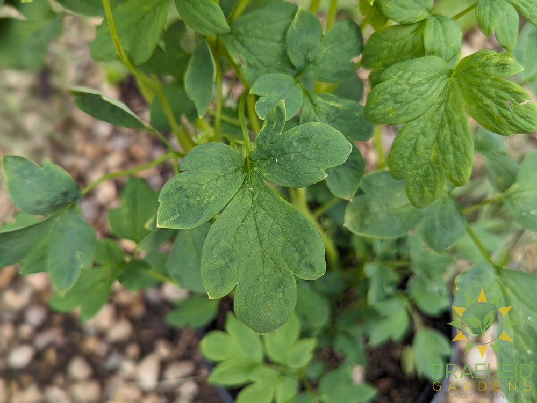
Less than 400 millimeters from the camera: is that where the green leaf at (261, 255) is?
(A) No
(B) Yes
(B)
Which sits in front relative to the camera, the green stem at (130, 170) or the small pebble at (148, 372)?
(A) the green stem
(B) the small pebble
(A)
What distance is the surface at (351, 214) from the camera at?
(A) 57 millimeters
(B) 28 millimeters
(C) 118 millimeters
(D) 245 millimeters
(D)
Find the distance between the surface at (373, 225) and the camera.
(A) 244 millimeters
(B) 50 millimeters
(C) 23 millimeters
(D) 111 millimeters
(A)
Between the surface at (61, 331) and the surface at (335, 174), which is at greater depth?
(A) the surface at (61, 331)
(B) the surface at (335, 174)
(A)
